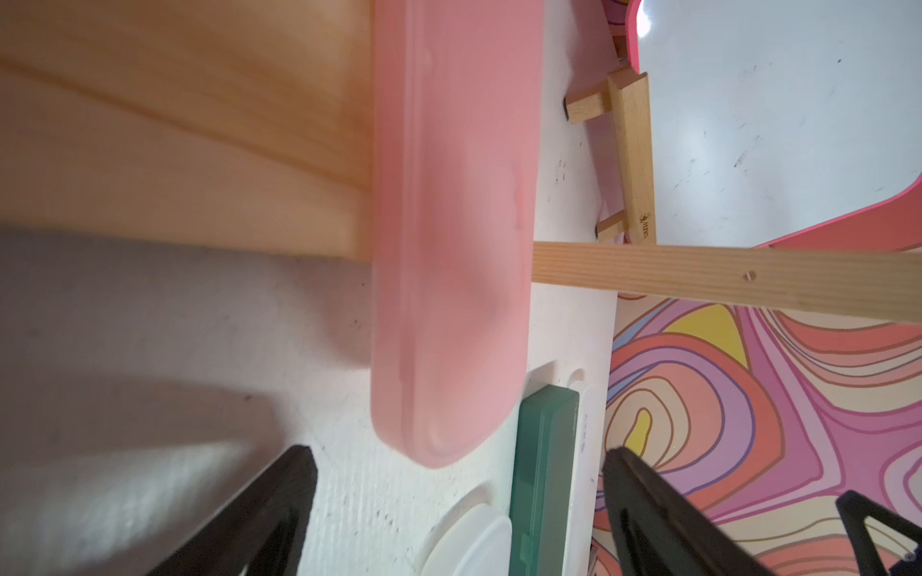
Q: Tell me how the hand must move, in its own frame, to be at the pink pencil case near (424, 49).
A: Left: 10 mm, up: 100 mm, forward: 33 mm.
